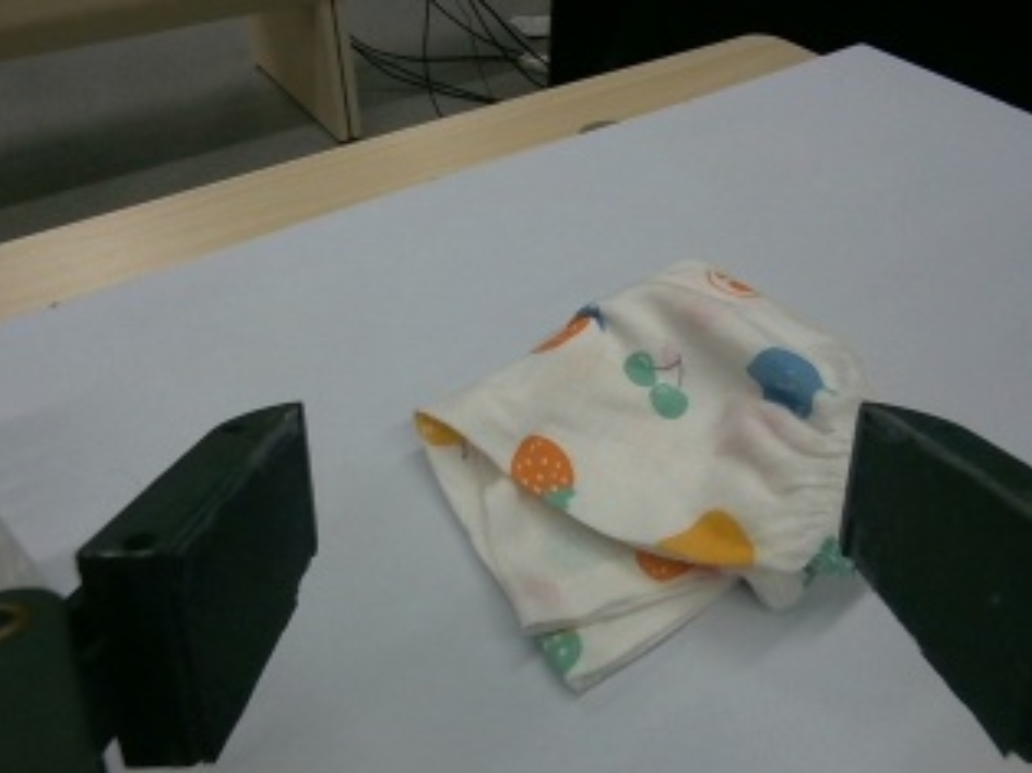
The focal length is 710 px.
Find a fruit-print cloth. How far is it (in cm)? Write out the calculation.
Location: (643, 456)
Endpoints: (482, 558), (860, 369)
Span in pixels = sqrt((860 - 482)^2 + (558 - 369)^2) = 423 px
True span: about 14.4 cm
Depth = focal length * true span / span in pixels = 710 * 14.4 / 423 = 24.2 cm
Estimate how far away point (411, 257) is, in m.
0.351
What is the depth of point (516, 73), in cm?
198.1
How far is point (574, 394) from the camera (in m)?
0.264
